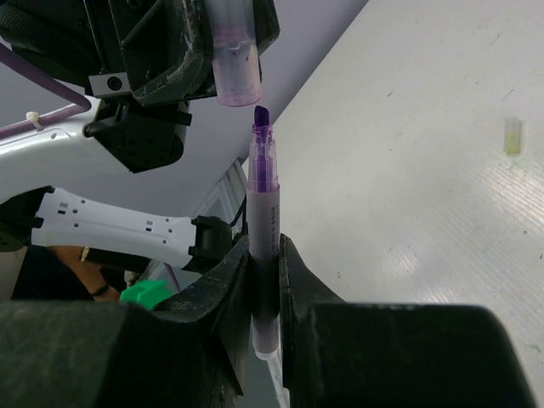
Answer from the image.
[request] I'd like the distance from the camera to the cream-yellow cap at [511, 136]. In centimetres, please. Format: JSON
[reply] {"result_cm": 35.6}
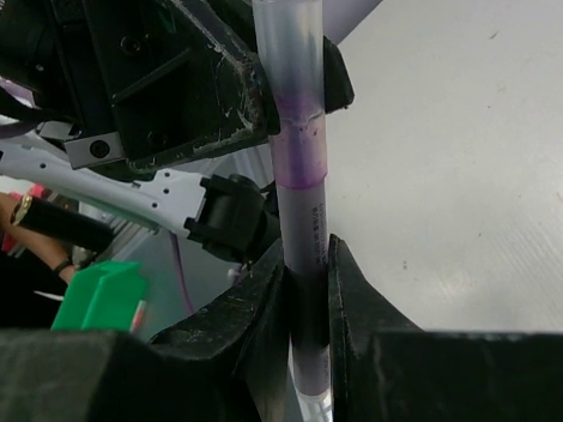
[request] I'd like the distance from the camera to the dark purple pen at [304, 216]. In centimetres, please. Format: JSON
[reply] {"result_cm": 11.5}
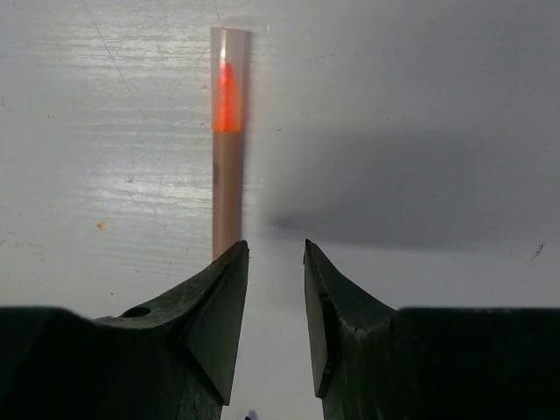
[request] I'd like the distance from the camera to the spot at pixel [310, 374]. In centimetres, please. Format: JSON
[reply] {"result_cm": 20.5}
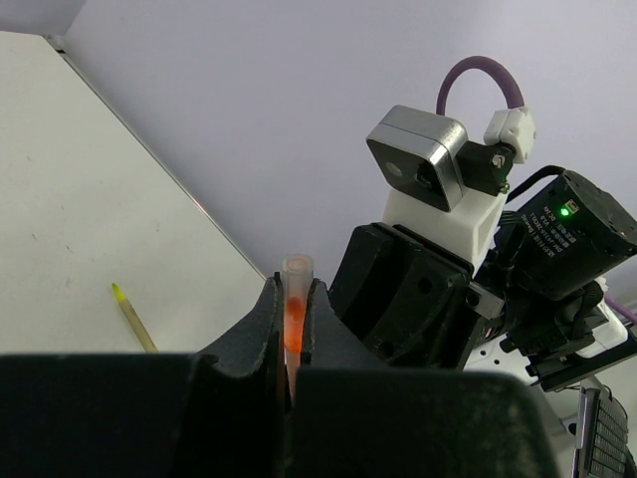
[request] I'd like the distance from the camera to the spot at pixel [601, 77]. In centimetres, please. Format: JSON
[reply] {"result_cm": 57.7}
